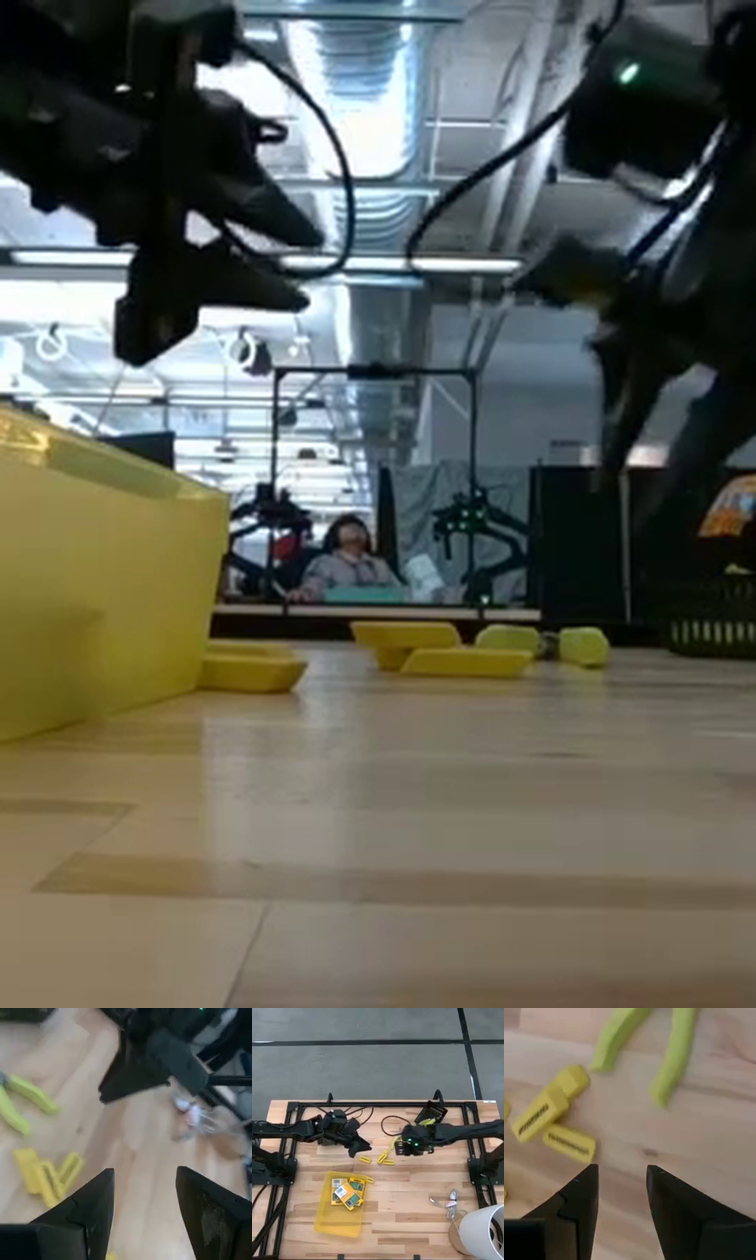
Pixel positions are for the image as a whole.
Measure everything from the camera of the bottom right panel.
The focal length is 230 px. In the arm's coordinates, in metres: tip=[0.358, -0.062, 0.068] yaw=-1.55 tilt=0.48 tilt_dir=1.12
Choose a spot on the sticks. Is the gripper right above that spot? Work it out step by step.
Sticks: pixel (571, 1143)
Going straight down, the gripper lands at: (655, 1145)
Offset right in the image ≈ -0.070 m
Offset up in the image ≈ -0.003 m
Image right, in the arm's axes = (cos(yaw), sin(yaw)) = (cos(-1.55), sin(-1.55)) = (0.021, -1.000)
Image up, in the arm's axes = (-sin(yaw), cos(yaw)) = (1.000, 0.021)
Move = offset right × image right + offset up × image up = -0.070 × (0.021, -1.000) + (-0.003) × (1.000, 0.021) = (-0.004, 0.070) m
Goal = tip + move = (0.358, -0.062) + (-0.004, 0.070) = (0.354, 0.008) m
Distance to move = √((-0.004)² + 0.070²) = 0.070 m
Lined up (within 0.02 m)? 0.070 ≥ 0.02, so no
